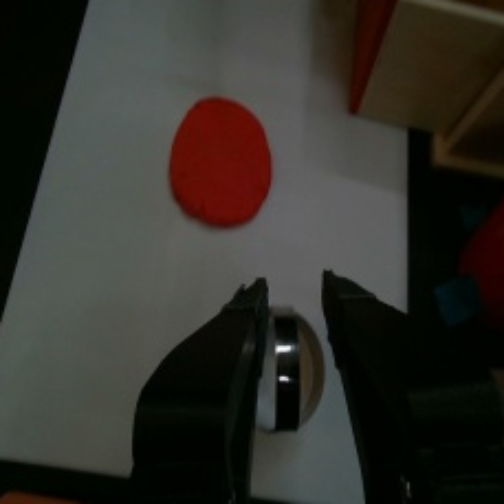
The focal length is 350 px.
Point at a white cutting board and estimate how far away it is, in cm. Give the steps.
Pixel: (106, 302)
Endpoints: (36, 195), (406, 250)
Span in pixels = √((406 − 36)² + (250 − 195)²) = 374 px
True span ≈ 25.6 cm
Distance from the camera = focal length × true span ÷ span in pixels = 350 × 25.6 ÷ 374 = 24.0 cm
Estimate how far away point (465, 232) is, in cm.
25.1
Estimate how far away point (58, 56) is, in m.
0.257
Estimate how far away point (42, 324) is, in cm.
21.2
